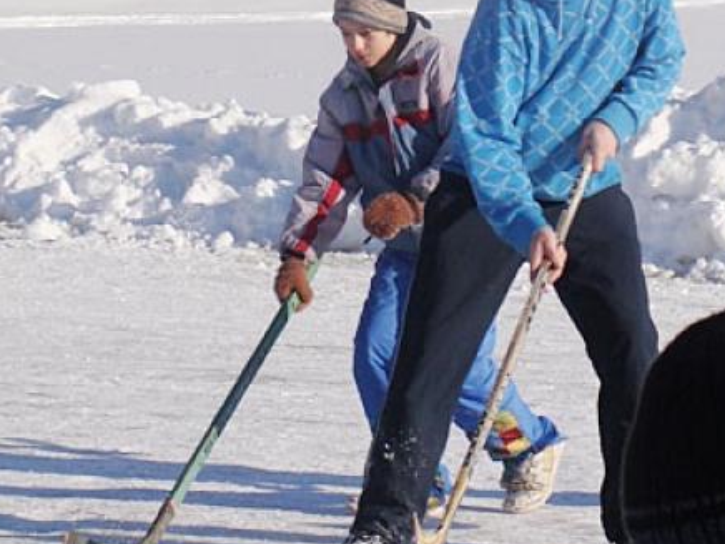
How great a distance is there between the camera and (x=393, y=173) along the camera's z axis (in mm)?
10157

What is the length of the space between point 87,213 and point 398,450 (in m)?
9.97

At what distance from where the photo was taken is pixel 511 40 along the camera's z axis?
916 cm

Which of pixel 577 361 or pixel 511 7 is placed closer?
pixel 511 7

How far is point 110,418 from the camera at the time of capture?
1301 centimetres

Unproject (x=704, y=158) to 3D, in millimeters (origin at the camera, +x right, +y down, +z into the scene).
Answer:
(1416, -468, 18068)

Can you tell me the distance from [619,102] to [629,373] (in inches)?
23.7

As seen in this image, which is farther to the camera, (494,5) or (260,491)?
(260,491)

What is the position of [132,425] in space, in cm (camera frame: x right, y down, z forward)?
(-68, 45, 1285)

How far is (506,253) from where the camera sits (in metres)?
9.41

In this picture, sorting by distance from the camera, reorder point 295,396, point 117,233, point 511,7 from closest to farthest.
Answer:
point 511,7, point 295,396, point 117,233

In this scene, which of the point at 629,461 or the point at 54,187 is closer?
the point at 629,461

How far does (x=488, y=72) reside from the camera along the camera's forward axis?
915 centimetres

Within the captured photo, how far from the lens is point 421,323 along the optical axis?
9.43 m

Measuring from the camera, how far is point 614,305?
9399 millimetres

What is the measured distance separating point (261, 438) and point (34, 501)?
1.41 m

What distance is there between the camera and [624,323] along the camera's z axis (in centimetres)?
941

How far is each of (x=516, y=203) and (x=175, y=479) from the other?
113 inches

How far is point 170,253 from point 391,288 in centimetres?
800

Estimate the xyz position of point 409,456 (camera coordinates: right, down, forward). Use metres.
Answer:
(0.10, 0.40, 9.58)

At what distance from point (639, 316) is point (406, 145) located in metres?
0.89

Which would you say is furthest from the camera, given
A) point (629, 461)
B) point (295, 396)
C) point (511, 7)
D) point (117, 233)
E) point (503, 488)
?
point (117, 233)

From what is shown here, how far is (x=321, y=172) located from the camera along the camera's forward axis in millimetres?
10357
